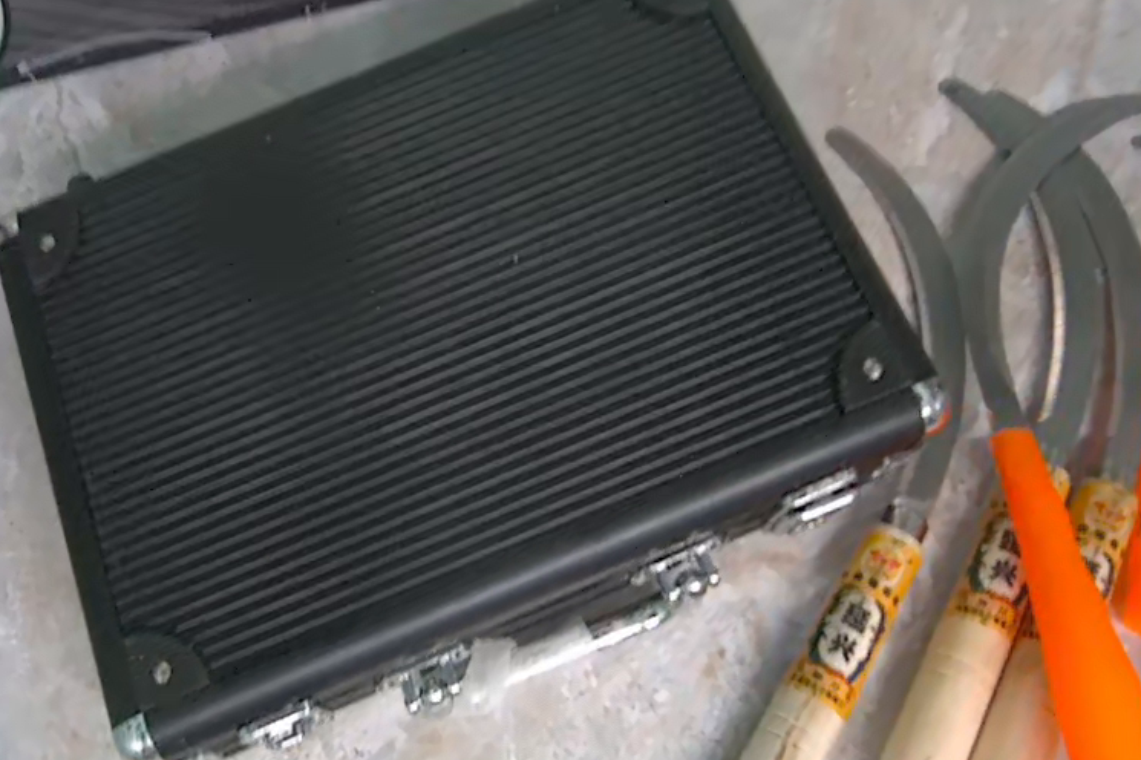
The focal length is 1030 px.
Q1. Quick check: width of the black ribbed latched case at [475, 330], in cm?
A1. Somewhere near 20.5 cm.

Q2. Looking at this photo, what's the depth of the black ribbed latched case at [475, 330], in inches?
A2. I'd estimate 14.4 in.

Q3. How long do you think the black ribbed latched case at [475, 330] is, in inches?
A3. close to 11.4 in

